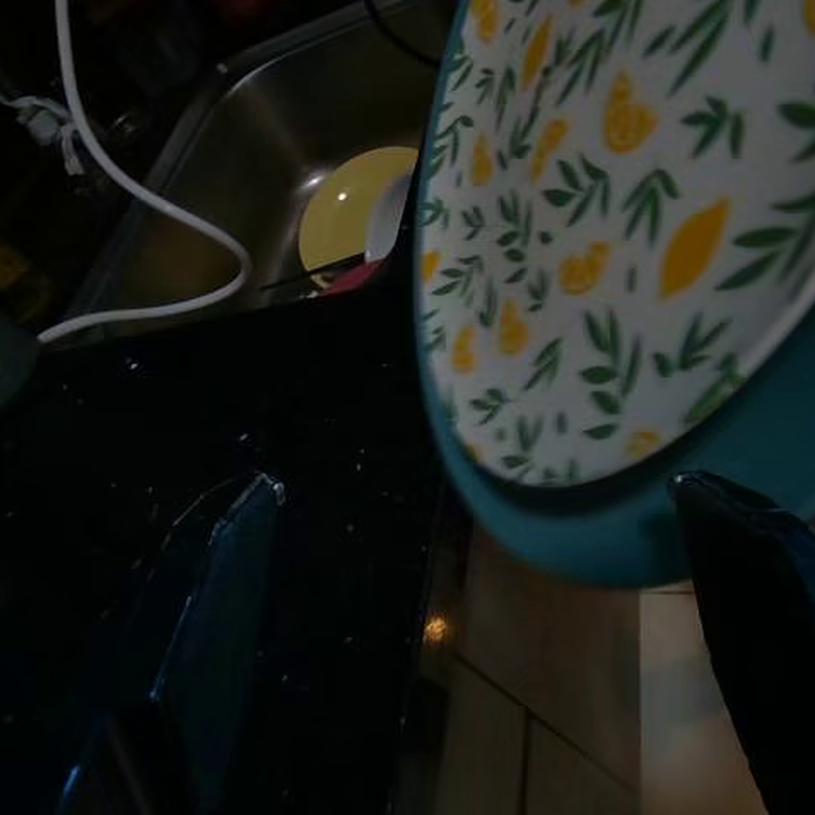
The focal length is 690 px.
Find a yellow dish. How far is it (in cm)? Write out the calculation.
Position in the image: (349, 209)
Edges: (310, 269), (383, 147)
Size in the image = √((383 − 310)² + (269 − 147)²) = 142 px
True size ≈ 18.9 cm
Distance = focal length × true size / size in the image = 690 × 18.9 / 142 = 91.8 cm
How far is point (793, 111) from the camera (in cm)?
11.4
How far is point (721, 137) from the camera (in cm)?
13.4
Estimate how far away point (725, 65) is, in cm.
13.6
